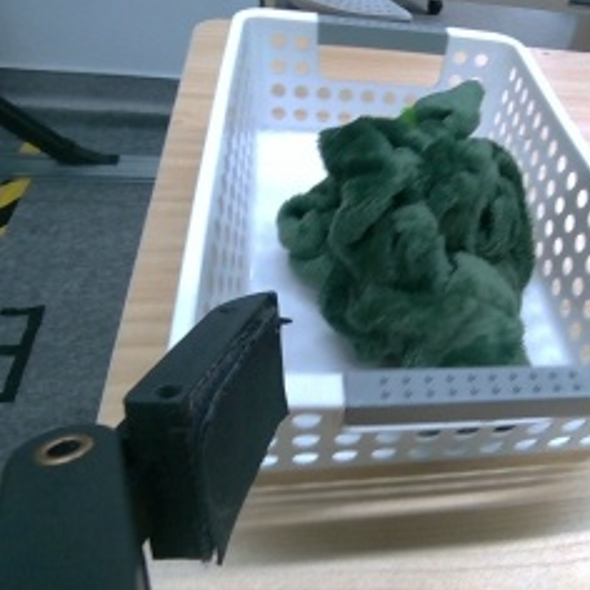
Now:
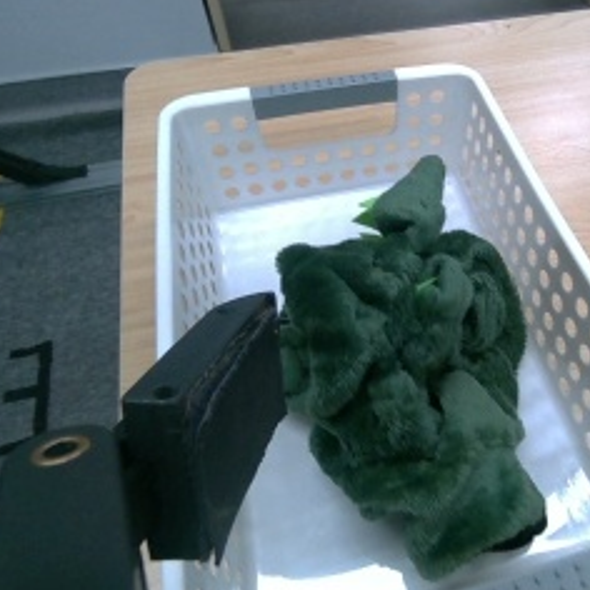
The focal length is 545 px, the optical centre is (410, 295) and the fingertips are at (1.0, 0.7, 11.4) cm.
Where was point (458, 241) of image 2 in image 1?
[488, 146]
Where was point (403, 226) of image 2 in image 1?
[442, 115]
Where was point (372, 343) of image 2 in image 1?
[404, 172]
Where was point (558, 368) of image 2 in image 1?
[562, 292]
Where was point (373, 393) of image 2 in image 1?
[397, 218]
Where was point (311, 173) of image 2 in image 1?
[353, 110]
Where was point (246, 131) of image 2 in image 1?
[306, 52]
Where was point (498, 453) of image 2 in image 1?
[501, 315]
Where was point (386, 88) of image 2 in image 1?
[437, 40]
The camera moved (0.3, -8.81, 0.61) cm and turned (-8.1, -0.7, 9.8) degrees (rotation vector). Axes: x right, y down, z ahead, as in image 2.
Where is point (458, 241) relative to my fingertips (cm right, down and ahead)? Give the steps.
In image 1: (488, 146)
Lens distortion: small
Corrected for the turn = (488, 146) rotated by (8.1, 0.7, -9.8) degrees = (464, 47)
Disparity in y = 47 − 241 = -194 px
Pixels from centre = 47 − 295 = -248 px
Depth = (focal length × move down − pixels from centre × move ahead) ÷ disparity = (545 × (-8.81) − (-248) × 0.61) ÷ (-194) = (-4801.45 − (-151.28)) ÷ (-194) = -4650.17 ÷ (-194) = 24.0 cm
Right of the camera = (x − centre x) × depth ÷ focal length = (458 − 410) × 24.0 ÷ 545 = 2.1 cm
Down from the camera = (y − centre y) × depth ÷ focal length = (241 − 295) × 24.0 ÷ 545 = -2.4 cm
Offset = (right, down, depth) − fingertips = (2.1, -2.4, 24.0) − (1.0, 0.7, 11.4) = (1.1, -3.1, 12.6) cm
Would closing now pinch that exact spot? no
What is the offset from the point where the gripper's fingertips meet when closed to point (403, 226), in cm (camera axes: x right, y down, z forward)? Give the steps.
In image 1: (442, 115)
Lens distortion: small
Corrected for the turn = (442, 115) rotated by (8.1, 0.7, -9.8) degrees = (411, 21)
Disparity in y = 21 − 226 = -205 px
Pixels from centre = 21 − 295 = -274 px
Depth = (focal length × move down − pixels from centre × move ahead) ÷ disparity = (545 × (-8.81) − (-274) × 0.61) ÷ (-205) = (-4801.45 − (-167.14)) ÷ (-205) = -4634.31 ÷ (-205) = 22.6 cm
Right of the camera = (x − centre x) × depth ÷ focal length = (403 − 410) × 22.6 ÷ 545 = -0.3 cm
Down from the camera = (y − centre y) × depth ÷ focal length = (226 − 295) × 22.6 ÷ 545 = -2.9 cm
Offset = (right, down, depth) − fingertips = (-0.3, -2.9, 22.6) − (1.0, 0.7, 11.4) = (-1.3, -3.6, 11.2) cm
Would closing now pinch that exact spot? no
